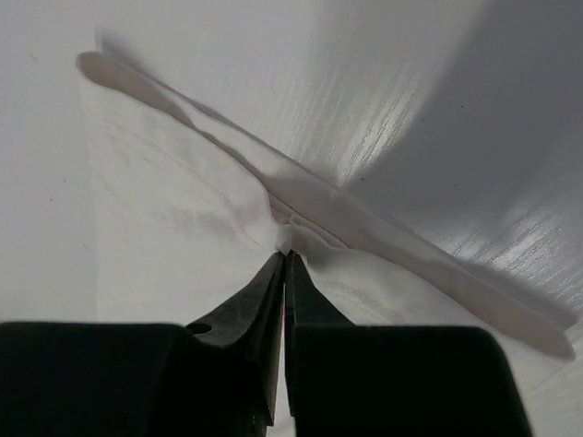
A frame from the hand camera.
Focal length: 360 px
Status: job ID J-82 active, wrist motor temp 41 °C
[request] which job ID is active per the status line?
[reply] The active job ID is J-82.
[request] What's the camera's distance to the spot at column 442, row 310, in centimeters?
[reply] 13.8 centimeters
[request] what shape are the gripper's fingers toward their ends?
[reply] They taper to narrow tips that meet.
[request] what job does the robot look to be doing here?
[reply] Handling or folding cloth
[request] Depth of the spot at column 311, row 189 from the viewer, in centimeters?
[reply] 14.9 centimeters
[request] the depth at the cream t-shirt @ column 181, row 210, in centimeters?
[reply] 20.0 centimeters
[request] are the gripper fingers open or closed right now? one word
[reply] Closed
[request] Based on this photo, what's the distance between the cream t-shirt @ column 181, row 210 and the spot at column 568, row 183, in centimeters?
[reply] 17.2 centimeters
